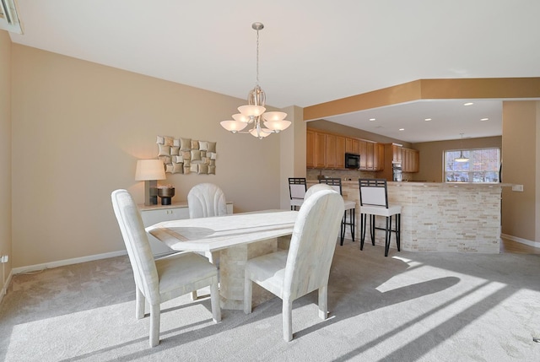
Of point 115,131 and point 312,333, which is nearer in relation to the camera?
point 312,333

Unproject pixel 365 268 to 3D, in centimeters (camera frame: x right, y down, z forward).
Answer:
(113, 103, 302)

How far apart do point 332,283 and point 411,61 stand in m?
2.85

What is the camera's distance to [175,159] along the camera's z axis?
3936mm

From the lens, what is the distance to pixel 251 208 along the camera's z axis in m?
4.97

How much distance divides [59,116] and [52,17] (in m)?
1.10

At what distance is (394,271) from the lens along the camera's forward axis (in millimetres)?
2947

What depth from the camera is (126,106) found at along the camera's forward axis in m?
3.51

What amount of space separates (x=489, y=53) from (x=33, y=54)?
17.2ft

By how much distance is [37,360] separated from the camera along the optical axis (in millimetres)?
1505

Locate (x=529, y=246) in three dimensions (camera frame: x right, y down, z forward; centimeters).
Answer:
(419, 106, 413)

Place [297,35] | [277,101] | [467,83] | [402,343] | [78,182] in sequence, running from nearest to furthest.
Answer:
[402,343] → [297,35] → [78,182] → [467,83] → [277,101]

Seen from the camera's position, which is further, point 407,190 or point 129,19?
point 407,190

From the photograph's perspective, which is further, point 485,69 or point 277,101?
point 277,101

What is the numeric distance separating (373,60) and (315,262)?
2.71m

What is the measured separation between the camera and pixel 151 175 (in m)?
3.33

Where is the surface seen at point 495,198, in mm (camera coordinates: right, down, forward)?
(3279, 257, 3717)

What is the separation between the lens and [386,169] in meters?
8.23

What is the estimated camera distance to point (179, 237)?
1.81 metres

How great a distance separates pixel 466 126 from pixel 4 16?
28.4 ft

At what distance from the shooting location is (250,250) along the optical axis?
219cm

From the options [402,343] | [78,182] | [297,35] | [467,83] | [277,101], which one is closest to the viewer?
[402,343]

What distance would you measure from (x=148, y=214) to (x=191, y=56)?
2.03 meters
